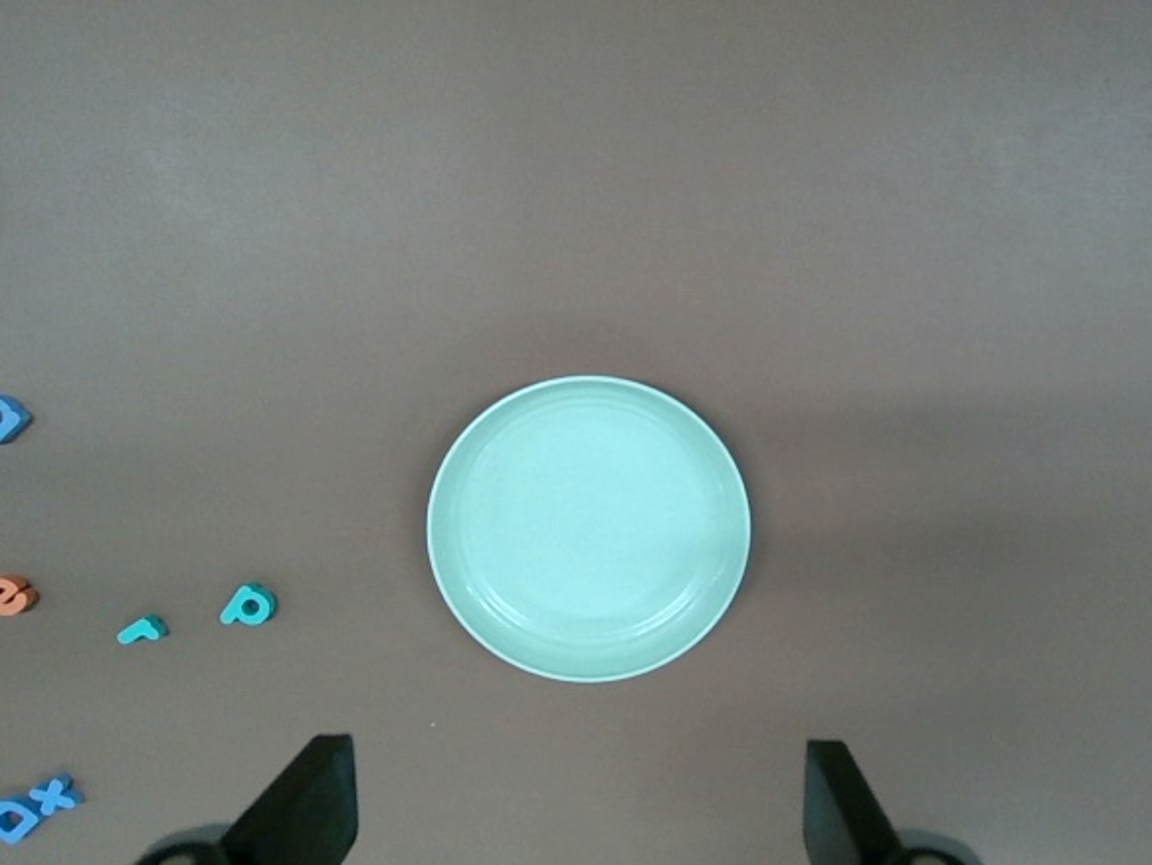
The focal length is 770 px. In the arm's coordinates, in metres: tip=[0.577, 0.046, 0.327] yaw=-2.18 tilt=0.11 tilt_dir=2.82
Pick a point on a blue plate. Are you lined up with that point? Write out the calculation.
Blue plate: at (590, 523)
Going straight down, the gripper lands at: (598, 457)
Error right in the image ≈ -0.006 m
Error up in the image ≈ -0.043 m
Image right, in the arm's axes = (cos(yaw), sin(yaw)) = (cos(-2.18), sin(-2.18)) = (-0.572, -0.820)
Image up, in the arm's axes = (-sin(yaw), cos(yaw)) = (0.820, -0.572)
Move = error right · image right + error up · image up = -0.006 · (-0.572, -0.820) + (-0.043) · (0.820, -0.572) = (-0.032, 0.030) m
Target = tip + move = (0.577, 0.046) + (-0.032, 0.030) = (0.545, 0.076) m
Length of the move = √((-0.032)² + 0.030²) = 0.044 m
Lined up (within 0.02 m)? 0.044 ≥ 0.02, so no
